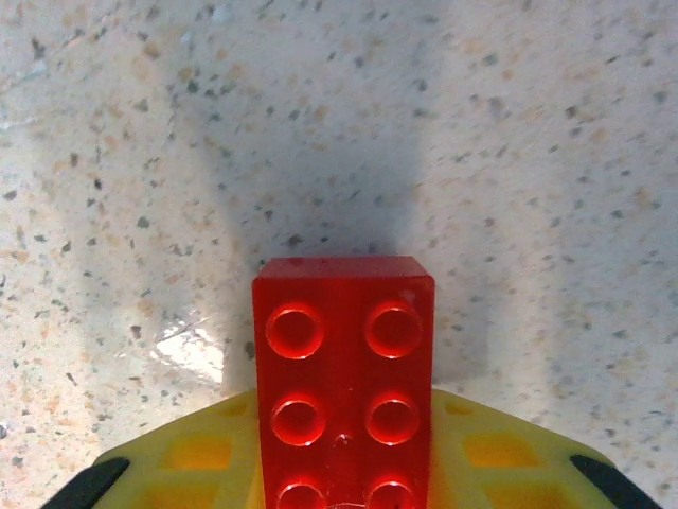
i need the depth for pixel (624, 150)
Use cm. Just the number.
9.3
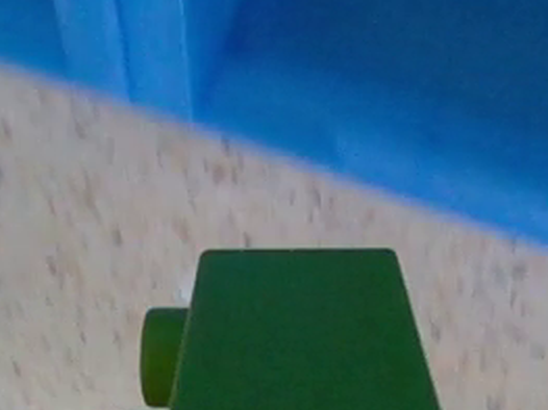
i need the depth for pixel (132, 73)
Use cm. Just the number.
14.8
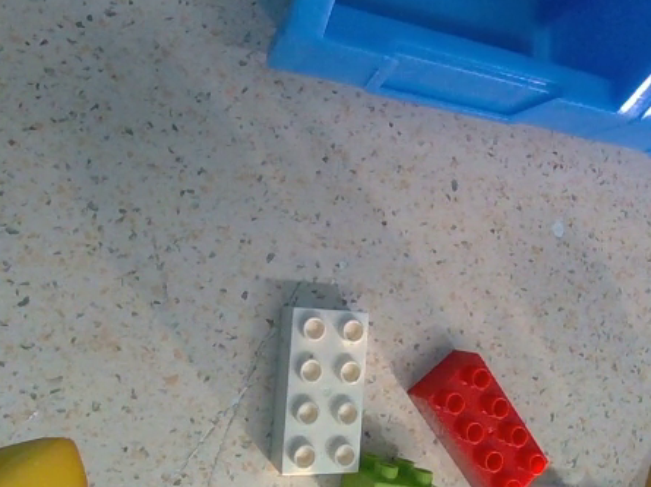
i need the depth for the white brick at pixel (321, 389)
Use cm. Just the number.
21.8
